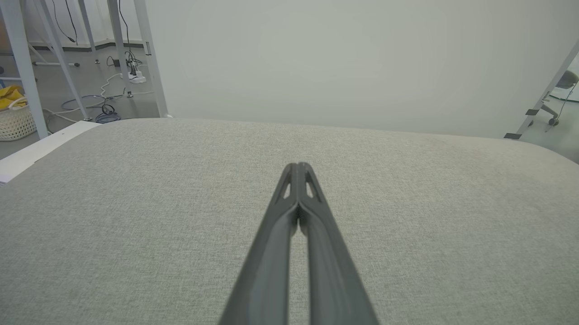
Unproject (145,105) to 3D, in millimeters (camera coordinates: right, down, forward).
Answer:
(-899, -307, 1372)

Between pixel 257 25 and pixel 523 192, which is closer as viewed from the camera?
pixel 523 192

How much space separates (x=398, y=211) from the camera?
0.880 ft

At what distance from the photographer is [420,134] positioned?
1.629 ft

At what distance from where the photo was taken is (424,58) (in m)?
0.606

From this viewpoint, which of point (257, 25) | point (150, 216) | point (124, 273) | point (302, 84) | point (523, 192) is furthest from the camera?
point (302, 84)

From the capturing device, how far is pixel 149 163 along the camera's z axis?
312 mm

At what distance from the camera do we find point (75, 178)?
0.279 meters

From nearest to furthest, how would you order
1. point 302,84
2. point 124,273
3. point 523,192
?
1. point 124,273
2. point 523,192
3. point 302,84

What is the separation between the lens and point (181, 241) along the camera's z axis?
0.216 metres

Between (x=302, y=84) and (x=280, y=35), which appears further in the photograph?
(x=302, y=84)

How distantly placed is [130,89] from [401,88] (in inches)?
65.08

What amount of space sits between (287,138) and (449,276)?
29.1 cm

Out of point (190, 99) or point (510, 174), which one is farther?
point (190, 99)

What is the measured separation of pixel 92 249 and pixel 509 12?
94.9cm

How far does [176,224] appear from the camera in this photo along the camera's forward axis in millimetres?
231

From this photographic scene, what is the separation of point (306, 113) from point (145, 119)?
0.439 meters

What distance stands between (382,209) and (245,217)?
165mm

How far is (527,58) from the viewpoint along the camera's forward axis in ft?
1.965

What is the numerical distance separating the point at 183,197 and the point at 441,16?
2.346 ft

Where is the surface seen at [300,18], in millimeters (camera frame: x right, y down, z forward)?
(29, -345, 554)

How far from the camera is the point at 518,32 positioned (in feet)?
1.836

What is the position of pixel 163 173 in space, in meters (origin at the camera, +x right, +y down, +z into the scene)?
(-0.169, 0.026, 0.294)
